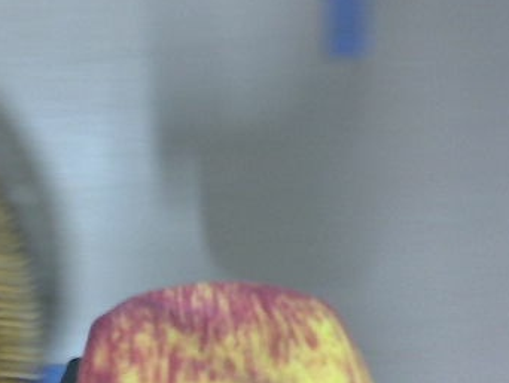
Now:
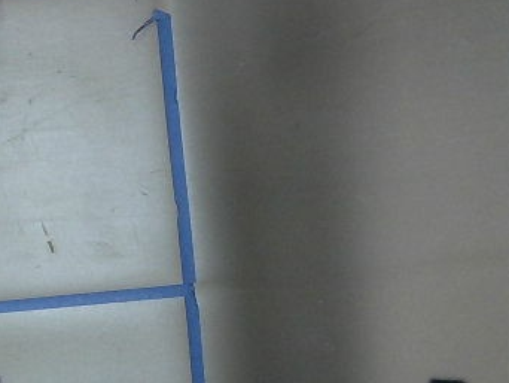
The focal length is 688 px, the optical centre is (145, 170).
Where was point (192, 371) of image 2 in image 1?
out of view
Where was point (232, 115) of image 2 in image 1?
out of view
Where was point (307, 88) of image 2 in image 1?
out of view
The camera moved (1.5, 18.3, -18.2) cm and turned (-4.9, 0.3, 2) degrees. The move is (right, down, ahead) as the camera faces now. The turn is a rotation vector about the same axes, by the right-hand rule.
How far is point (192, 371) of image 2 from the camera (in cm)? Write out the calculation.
In image 1: out of view, so can't triangulate
Estimated depth ≈ 53.0 cm
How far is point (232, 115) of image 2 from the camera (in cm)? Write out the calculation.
In image 1: out of view, so can't triangulate
Estimated depth ≈ 48.5 cm
